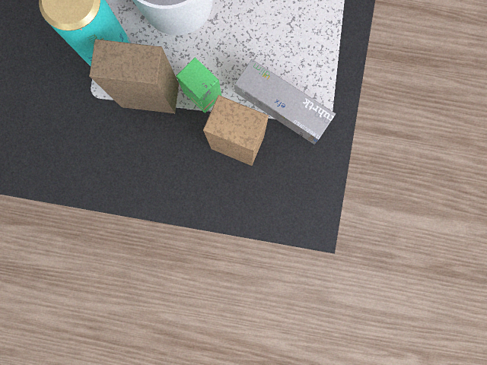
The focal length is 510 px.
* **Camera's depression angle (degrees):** 85
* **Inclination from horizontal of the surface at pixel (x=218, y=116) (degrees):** 0
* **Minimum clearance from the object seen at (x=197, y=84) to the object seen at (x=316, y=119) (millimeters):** 15
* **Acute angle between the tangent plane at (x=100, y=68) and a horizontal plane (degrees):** 0
